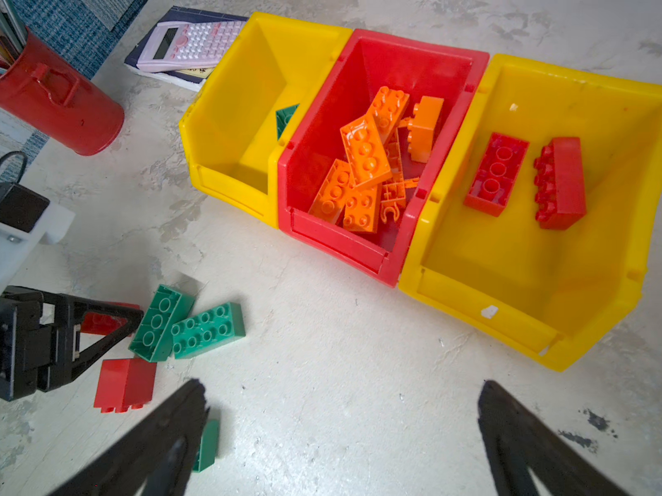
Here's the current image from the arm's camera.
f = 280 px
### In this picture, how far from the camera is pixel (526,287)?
Roughly 221 mm.

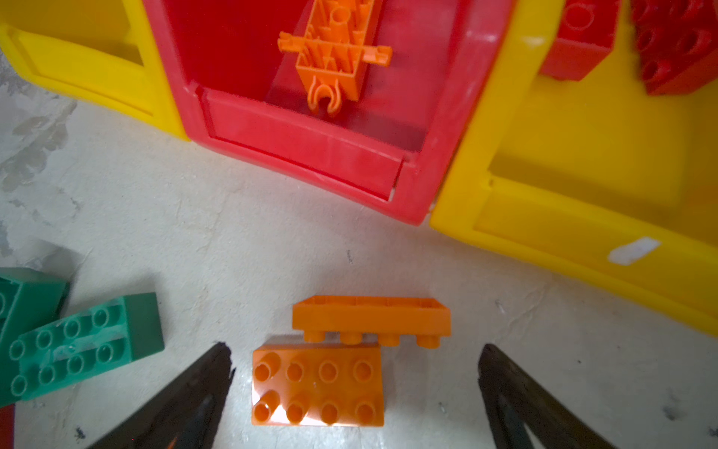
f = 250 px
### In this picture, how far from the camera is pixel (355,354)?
Roughly 120 mm.

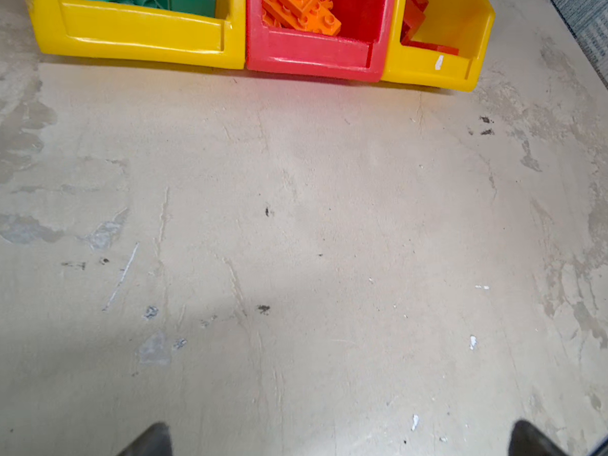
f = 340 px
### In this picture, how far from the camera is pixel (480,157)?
Roughly 355 mm.

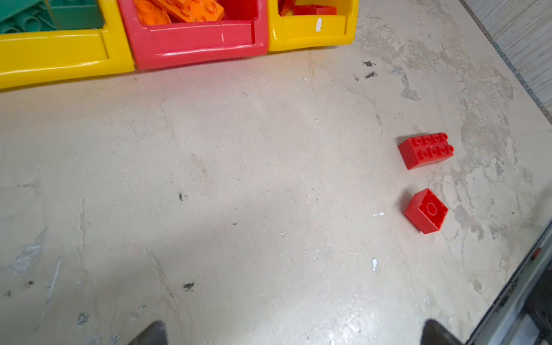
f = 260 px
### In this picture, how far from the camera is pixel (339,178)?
Roughly 271 mm.

